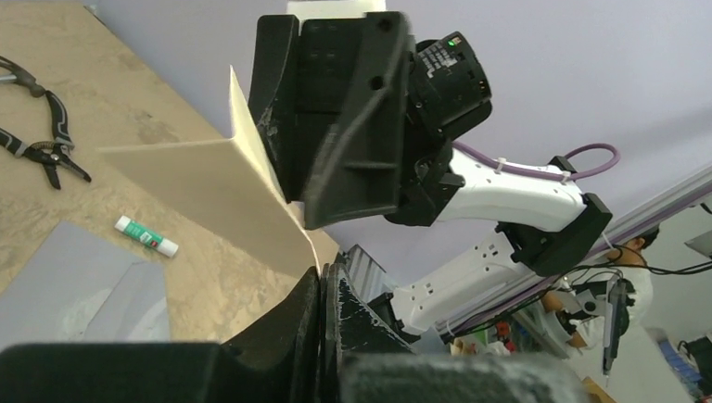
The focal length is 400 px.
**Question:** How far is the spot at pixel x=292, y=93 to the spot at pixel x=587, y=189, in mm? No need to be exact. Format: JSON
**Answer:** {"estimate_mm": 733}

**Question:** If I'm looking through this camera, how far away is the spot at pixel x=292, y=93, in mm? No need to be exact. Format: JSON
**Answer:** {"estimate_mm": 219}

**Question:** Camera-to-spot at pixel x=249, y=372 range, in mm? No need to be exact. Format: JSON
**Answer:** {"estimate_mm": 41}

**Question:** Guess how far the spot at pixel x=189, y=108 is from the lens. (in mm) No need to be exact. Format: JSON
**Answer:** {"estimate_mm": 793}

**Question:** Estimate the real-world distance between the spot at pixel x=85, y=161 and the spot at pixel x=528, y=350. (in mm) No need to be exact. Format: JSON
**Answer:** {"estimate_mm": 1514}

